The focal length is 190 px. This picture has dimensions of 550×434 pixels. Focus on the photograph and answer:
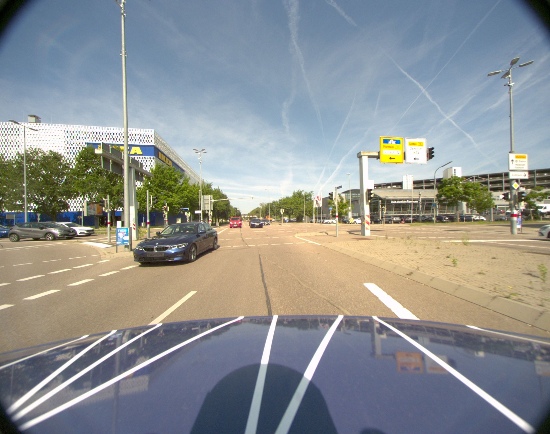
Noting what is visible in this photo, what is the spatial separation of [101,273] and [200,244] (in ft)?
10.3

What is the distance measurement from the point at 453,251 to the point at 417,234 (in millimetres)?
10023

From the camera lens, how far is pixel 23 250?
1169 cm

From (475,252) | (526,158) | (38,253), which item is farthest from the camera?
(526,158)

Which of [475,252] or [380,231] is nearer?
[475,252]

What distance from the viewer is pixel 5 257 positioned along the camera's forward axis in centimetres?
968

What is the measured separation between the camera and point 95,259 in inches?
347

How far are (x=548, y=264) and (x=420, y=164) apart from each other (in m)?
10.5

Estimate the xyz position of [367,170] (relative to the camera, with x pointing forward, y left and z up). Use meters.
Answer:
(13.24, -6.24, 3.36)

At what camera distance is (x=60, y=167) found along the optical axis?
4166 centimetres

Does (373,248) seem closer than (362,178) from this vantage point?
Yes

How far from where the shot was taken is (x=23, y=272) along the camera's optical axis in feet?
22.3

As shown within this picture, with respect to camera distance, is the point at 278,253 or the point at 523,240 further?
the point at 523,240

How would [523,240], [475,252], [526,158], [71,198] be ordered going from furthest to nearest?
[71,198] > [526,158] > [523,240] > [475,252]

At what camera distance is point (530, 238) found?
12.4 metres

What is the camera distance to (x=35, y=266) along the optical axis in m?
7.56

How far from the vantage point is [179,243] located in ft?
21.7

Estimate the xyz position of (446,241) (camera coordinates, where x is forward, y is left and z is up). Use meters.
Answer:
(11.23, -9.94, -1.27)

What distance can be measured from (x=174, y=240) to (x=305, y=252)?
17.7 ft

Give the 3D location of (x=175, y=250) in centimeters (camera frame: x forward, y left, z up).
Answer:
(629, 327, -101)

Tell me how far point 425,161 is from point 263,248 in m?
13.0

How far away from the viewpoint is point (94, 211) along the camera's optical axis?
3770 cm

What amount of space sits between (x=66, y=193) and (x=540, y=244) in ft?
217
